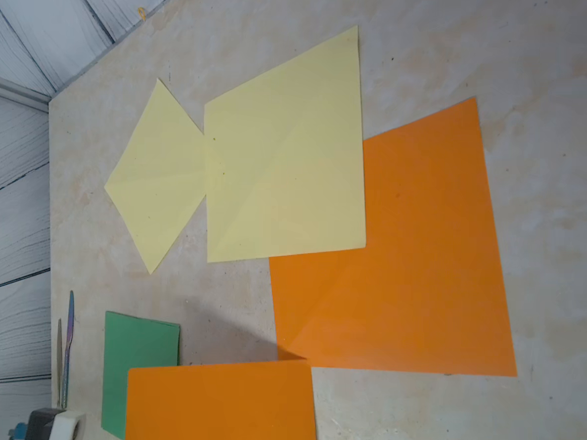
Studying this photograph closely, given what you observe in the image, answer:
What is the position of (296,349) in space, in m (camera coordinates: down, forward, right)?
(0.124, 0.338, 0.002)

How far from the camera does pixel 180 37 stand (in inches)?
18.29

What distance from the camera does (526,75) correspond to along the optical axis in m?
0.286

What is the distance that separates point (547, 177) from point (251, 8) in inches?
12.81

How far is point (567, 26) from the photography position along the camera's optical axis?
0.280m

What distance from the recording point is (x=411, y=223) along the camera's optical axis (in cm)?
30.5

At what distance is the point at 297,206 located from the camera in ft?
1.164

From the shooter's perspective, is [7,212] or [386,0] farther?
[7,212]

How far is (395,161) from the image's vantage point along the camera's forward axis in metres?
0.318

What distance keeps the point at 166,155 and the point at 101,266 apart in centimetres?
22.9

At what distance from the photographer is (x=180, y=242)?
43.3 centimetres

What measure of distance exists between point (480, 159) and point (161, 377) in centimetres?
31.6

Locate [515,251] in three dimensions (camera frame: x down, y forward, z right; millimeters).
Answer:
(23, 274, 149)

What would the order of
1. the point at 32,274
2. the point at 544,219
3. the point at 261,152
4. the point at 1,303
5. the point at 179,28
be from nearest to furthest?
1. the point at 544,219
2. the point at 261,152
3. the point at 179,28
4. the point at 1,303
5. the point at 32,274

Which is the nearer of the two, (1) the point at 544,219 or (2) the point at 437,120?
(1) the point at 544,219

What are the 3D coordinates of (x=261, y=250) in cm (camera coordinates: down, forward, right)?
(3.3, 37.0, -3.8)

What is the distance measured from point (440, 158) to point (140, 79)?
43.4cm

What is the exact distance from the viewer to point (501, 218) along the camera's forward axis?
28.0 centimetres

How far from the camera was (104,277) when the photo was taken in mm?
514

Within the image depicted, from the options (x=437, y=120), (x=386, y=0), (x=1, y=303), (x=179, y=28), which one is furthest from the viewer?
(x=1, y=303)

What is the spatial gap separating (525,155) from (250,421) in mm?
289

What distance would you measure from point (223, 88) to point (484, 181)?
288 mm

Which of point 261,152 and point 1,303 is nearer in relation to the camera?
point 261,152
